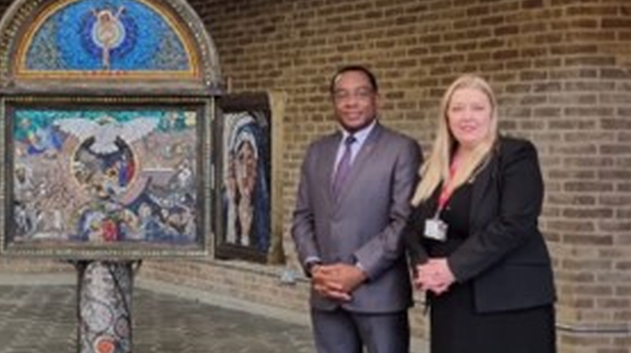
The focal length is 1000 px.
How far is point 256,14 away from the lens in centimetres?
907

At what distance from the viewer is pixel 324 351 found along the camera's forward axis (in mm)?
4162

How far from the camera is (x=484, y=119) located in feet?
11.7

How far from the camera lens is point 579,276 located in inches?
252

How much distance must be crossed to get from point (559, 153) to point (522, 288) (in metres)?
3.13

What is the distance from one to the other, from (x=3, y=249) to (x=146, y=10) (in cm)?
125

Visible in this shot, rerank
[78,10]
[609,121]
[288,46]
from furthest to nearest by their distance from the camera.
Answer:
[288,46]
[609,121]
[78,10]

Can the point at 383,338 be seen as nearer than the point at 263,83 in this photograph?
Yes

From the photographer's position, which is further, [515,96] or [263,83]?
[263,83]

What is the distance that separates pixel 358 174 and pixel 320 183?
0.20 metres

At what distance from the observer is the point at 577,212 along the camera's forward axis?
6415mm

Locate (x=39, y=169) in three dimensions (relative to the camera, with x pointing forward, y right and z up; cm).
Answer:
(443, -124, 3)

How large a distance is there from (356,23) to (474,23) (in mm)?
1268

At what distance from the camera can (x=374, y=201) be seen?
3.97 m

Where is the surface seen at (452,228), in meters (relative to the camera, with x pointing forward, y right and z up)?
(3.59, 0.48, -0.19)

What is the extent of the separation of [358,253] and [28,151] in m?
1.60

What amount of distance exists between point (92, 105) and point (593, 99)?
3352 millimetres

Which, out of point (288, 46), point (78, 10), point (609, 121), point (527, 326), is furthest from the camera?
point (288, 46)

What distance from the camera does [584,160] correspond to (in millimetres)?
6392

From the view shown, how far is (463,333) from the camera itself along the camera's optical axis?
138 inches

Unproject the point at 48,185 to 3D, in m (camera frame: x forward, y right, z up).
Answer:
(4.44, -1.20, -0.04)

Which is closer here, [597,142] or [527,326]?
[527,326]

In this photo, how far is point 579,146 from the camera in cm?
639
